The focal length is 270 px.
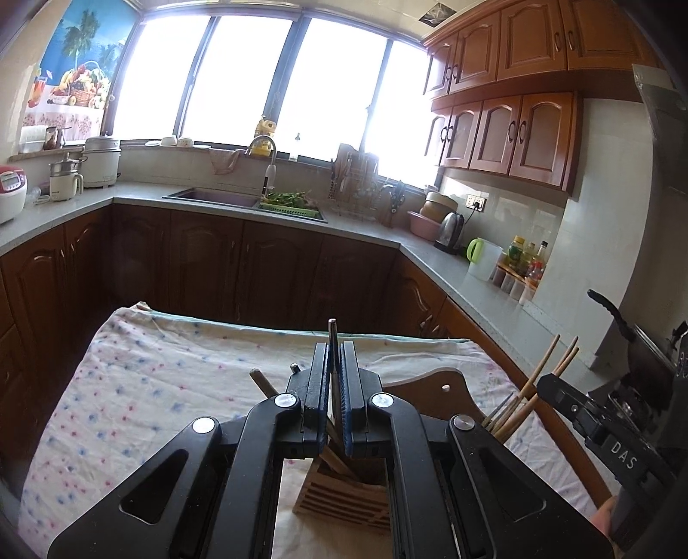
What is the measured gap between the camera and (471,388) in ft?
1.406

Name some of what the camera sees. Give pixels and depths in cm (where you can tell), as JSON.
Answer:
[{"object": "brown wooden board", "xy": [430, 383], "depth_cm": 17.4}, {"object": "slatted wooden utensil holder", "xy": [344, 503], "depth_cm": 15.4}, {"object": "spotted white cloth", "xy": [151, 387], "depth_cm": 27.0}, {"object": "pan handle", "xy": [611, 309]}, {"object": "sink", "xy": [215, 195]}, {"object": "thin metal utensil", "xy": [332, 331]}]

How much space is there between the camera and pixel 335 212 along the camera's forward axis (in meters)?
1.527

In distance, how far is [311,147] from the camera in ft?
5.353

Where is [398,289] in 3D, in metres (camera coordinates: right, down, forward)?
(0.302, 0.033, 1.166)

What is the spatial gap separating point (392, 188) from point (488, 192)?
1.977 feet

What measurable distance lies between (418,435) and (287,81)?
6.499 feet

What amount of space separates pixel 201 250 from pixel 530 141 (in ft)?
4.901

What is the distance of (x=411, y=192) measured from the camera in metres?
1.583

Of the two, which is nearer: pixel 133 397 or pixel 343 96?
pixel 133 397

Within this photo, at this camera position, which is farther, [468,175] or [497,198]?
[468,175]

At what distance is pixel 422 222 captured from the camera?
1.504 meters

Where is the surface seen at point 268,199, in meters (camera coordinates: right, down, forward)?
(-0.312, -0.411, 1.248)

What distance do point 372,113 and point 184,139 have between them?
1.295m

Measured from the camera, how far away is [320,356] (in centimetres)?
10.9

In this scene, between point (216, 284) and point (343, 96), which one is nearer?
point (216, 284)

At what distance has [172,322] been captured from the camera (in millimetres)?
391

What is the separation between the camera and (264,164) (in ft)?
4.772
